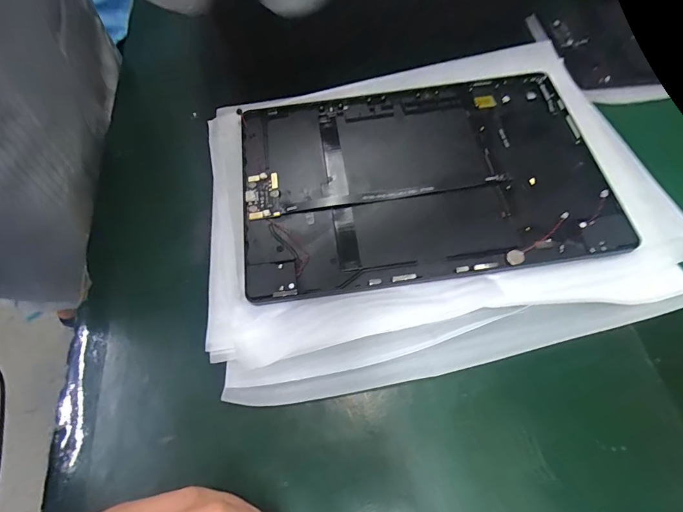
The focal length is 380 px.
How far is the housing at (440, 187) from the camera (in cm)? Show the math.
Edges: (245, 281), (635, 231)
Actual size ≈ 26.8 cm
Size in pixels = √((635 − 245)² + (281 − 231)²) = 393 px
Depth = focal length × actual size ÷ size in pixels = 380 × 26.8 ÷ 393 = 25.9 cm
